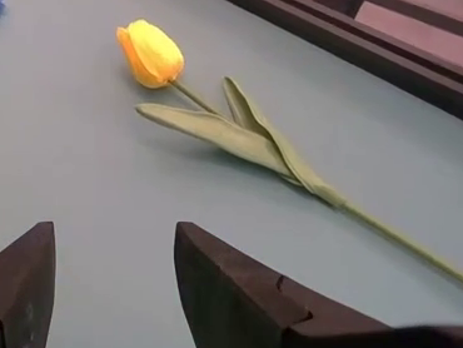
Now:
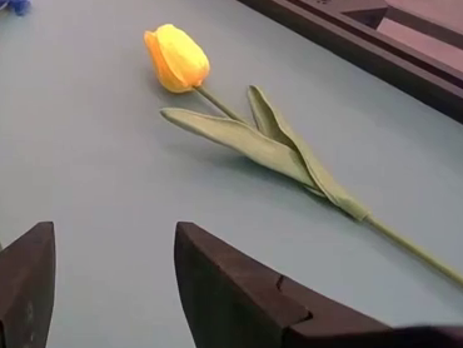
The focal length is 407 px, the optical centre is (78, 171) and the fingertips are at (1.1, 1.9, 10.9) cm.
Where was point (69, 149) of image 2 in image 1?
[47, 150]
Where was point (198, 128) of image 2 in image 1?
[173, 123]
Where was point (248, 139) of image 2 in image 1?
[224, 132]
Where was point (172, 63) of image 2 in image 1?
[145, 59]
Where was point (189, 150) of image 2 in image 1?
[166, 146]
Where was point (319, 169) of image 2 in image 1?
[296, 158]
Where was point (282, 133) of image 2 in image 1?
[258, 124]
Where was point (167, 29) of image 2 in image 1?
[139, 25]
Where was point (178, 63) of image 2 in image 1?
[152, 58]
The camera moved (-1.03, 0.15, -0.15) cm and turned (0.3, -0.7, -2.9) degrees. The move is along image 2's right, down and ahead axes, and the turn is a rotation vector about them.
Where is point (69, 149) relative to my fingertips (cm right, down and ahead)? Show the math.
Same point in image 1: (47, 150)
Lens distortion: small
Corrected for the turn = (47, 150) rotated by (-0.3, 0.7, 2.9) degrees = (53, 151)
Parallax in x = 53 - 69 = -16 px
Pixels from centre = 53 - 78 = -25 px
Depth = (focal length * move right - pixels from centre * move ahead) / parallax = (407 * (-1.03) - (-25) * (-0.15)) / (-16) = (-419.21 - 3.75) / (-16) = -422.96 / (-16) = 26.4 cm
Right of the camera = (x - centre x) * depth / focal length = (69 - 78) * 26.4 / 407 = -0.6 cm
Down from the camera = (y - centre y) * depth / focal length = (149 - 171) * 26.4 / 407 = -1.4 cm
Offset = (right, down, depth) - fingertips = (-0.6, -1.4, 26.4) - (1.1, 1.9, 10.9) = (-1.7, -3.3, 15.5) cm
Between the fingers? no
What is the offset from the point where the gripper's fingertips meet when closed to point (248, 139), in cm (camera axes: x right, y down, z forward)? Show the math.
Same point in image 1: (224, 132)
Lens distortion: small
Corrected for the turn = (224, 132) rotated by (-0.3, 0.7, 2.9) degrees = (231, 142)
Parallax in x = 231 - 248 = -17 px
Pixels from centre = 231 - 78 = 153 px
Depth = (focal length * move right - pixels from centre * move ahead) / parallax = (407 * (-1.03) - 153 * (-0.15)) / (-17) = (-419.21 - (-22.95)) / (-17) = -396.26 / (-17) = 23.3 cm
Right of the camera = (x - centre x) * depth / focal length = (248 - 78) * 23.3 / 407 = 9.7 cm
Down from the camera = (y - centre y) * depth / focal length = (139 - 171) * 23.3 / 407 = -1.8 cm
Offset = (right, down, depth) - fingertips = (9.7, -1.8, 23.3) - (1.1, 1.9, 10.9) = (8.6, -3.7, 12.4) cm
Between the fingers? no
